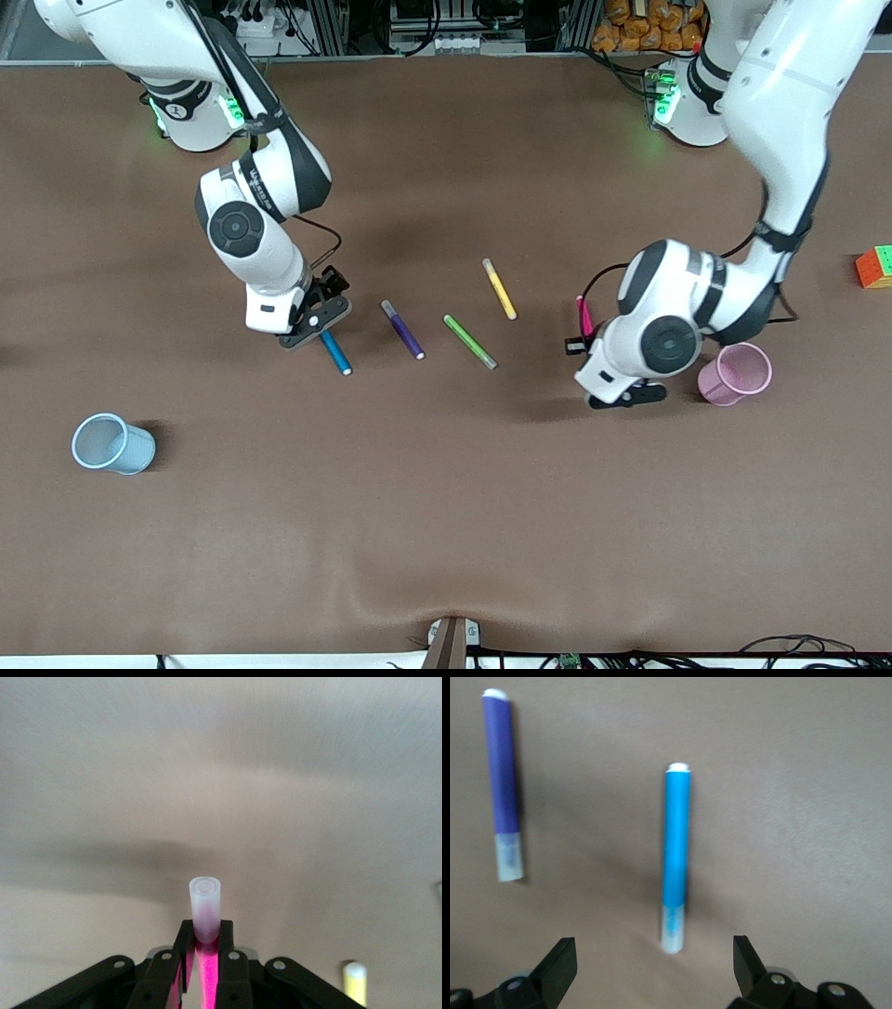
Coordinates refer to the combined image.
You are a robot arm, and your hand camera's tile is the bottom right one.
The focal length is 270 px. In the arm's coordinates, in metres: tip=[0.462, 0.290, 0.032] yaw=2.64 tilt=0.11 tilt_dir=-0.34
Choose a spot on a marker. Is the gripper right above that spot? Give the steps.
Marker: at (676, 855)
Spot straight below the gripper: (661, 923)
Offset right in the image ~ 0.011 m
Offset up in the image ~ 0.048 m
Image right, in the arm's axes = (cos(yaw), sin(yaw)) = (cos(2.64), sin(2.64)) = (-0.877, 0.481)
Image up, in the arm's axes = (-sin(yaw), cos(yaw)) = (-0.481, -0.877)
Move = offset right * image right + offset up * image up = 0.011 * (-0.877, 0.481) + 0.048 * (-0.481, -0.877) = (-0.033, -0.037) m
Goal = tip + move = (0.462, 0.290) + (-0.033, -0.037) = (0.429, 0.253) m
Distance to move = sqrt((-0.033)**2 + (-0.037)**2) = 0.050 m
Lined up (within 0.02 m)? 0.050 >= 0.02, so no
